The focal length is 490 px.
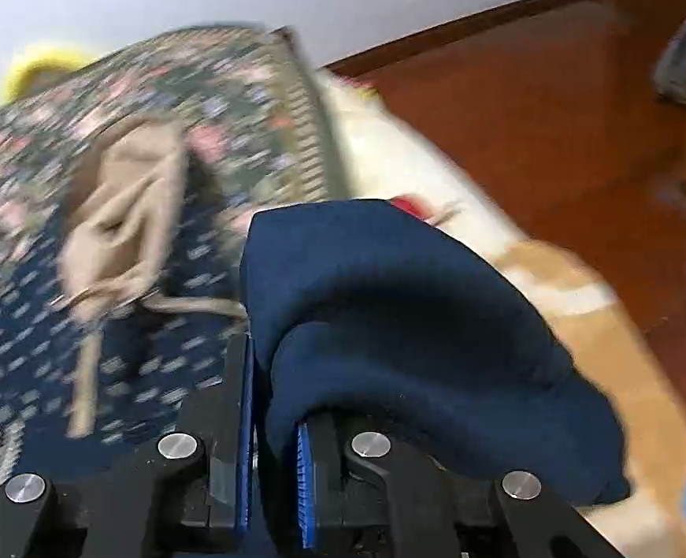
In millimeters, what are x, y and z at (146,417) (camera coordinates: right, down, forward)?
(-135, 102, 316)

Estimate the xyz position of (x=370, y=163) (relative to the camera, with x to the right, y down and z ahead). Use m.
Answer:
(0.031, -0.122, 0.509)

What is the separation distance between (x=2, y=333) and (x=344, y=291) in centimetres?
40.0

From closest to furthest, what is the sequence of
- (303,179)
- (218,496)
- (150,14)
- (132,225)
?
(218,496)
(132,225)
(303,179)
(150,14)

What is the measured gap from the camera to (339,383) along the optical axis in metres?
0.094

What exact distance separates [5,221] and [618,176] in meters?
1.257

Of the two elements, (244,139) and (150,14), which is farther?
(150,14)

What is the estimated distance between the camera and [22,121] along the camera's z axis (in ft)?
2.094

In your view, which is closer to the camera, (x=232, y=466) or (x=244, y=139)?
(x=232, y=466)

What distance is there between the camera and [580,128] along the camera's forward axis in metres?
1.166

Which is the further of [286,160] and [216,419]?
[286,160]

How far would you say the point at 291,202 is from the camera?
488 mm

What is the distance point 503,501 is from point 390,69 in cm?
164.4

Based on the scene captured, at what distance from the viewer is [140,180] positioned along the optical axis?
1.519 feet

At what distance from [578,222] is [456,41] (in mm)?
941

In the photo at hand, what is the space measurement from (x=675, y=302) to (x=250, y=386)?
0.994 meters

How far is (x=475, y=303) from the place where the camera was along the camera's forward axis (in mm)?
120

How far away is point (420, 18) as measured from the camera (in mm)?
1524

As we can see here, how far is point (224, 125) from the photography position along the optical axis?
552 millimetres

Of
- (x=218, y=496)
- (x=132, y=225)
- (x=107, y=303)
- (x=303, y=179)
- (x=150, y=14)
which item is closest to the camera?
(x=218, y=496)

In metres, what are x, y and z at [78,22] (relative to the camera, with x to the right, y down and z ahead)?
(-0.763, -0.755, 1.128)

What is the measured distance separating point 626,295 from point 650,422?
70.6 centimetres

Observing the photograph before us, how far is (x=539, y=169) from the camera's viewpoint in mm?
1111
